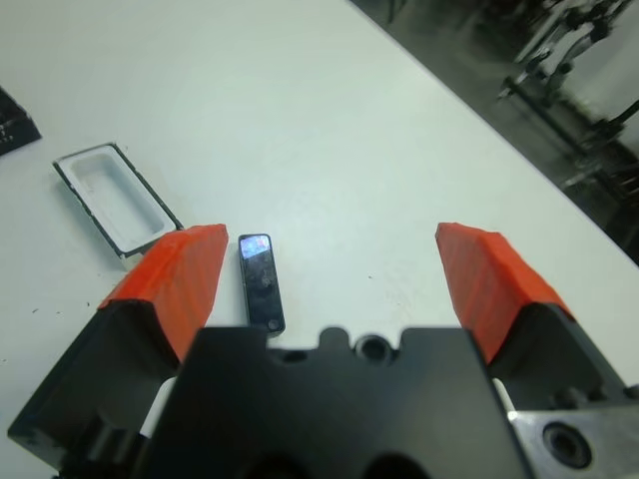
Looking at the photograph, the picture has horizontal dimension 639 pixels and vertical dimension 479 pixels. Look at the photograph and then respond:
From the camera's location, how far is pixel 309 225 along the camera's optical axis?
0.306 meters

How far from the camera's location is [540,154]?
225.2 centimetres

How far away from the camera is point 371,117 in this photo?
43.2 centimetres

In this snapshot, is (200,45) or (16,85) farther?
(200,45)

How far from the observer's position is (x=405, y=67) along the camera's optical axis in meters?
0.540

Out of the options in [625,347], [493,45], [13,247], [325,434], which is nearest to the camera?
[325,434]

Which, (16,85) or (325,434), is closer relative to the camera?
(325,434)

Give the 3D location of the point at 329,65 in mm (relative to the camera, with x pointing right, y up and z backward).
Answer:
(1, 300, -462)

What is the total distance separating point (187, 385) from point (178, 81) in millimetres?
399

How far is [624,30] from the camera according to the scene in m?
2.235

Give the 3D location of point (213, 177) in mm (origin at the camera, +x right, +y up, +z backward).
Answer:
(-115, 81, -296)

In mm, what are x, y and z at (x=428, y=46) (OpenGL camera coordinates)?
(854, 1821, -2542)

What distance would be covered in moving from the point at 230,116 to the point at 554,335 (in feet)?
1.212

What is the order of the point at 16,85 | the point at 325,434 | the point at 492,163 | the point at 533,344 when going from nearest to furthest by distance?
the point at 325,434 → the point at 533,344 → the point at 16,85 → the point at 492,163

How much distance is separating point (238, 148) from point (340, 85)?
0.218 metres

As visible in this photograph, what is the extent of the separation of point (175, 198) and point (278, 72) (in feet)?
0.837

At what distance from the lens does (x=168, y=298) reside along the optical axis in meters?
0.079

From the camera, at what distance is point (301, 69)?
43.2 cm

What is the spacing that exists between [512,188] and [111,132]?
0.523 m

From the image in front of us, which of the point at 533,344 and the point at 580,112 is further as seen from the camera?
the point at 580,112

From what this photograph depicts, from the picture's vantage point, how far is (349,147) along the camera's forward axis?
384 mm

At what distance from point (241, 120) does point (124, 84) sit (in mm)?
125

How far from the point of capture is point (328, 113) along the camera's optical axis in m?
0.404
